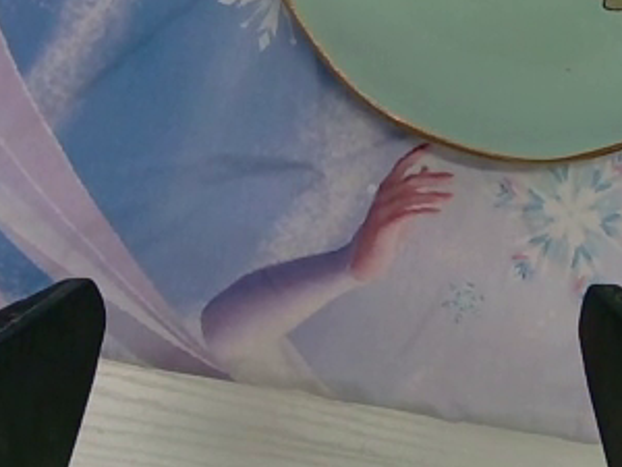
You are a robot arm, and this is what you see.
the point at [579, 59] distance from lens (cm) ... 29
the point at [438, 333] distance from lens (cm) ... 29
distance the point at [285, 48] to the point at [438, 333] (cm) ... 12
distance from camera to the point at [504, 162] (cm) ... 29
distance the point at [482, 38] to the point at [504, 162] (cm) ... 5
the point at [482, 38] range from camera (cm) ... 29
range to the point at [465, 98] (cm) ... 29
